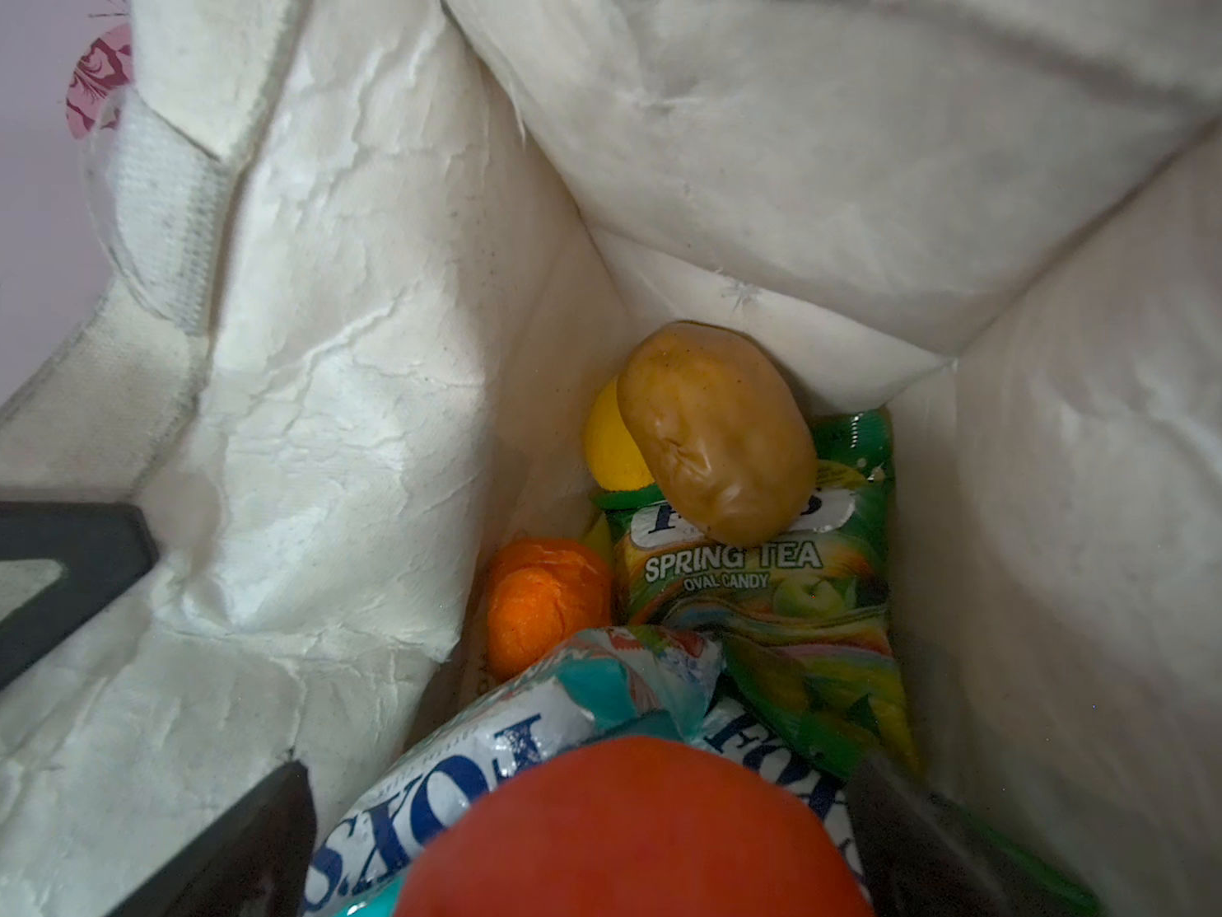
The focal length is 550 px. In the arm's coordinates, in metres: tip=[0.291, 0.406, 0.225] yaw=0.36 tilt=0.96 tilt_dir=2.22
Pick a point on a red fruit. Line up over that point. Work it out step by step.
Red fruit: pixel (627, 863)
Where the gripper would land: (575, 785)
Offset right in the picture ≈ 0.013 m
Offset up in the picture ≈ -0.008 m
Picture right, in the arm's axes = (cos(yaw), sin(yaw)) = (cos(0.36), sin(0.36)) = (0.936, 0.352)
Picture up, in the arm's axes = (-sin(yaw), cos(yaw)) = (-0.352, 0.936)
Move = offset right × picture right + offset up × picture up = 0.013 × (0.936, 0.352) + (-0.008) × (-0.352, 0.936) = (0.015, -0.003) m
New position = tip + move = (0.291, 0.406) + (0.015, -0.003) = (0.306, 0.403) m
Distance to move = √(0.015² + (-0.003)²) = 0.015 m
Lined up before moving (within 0.02 m)? 0.015 < 0.02, so yes
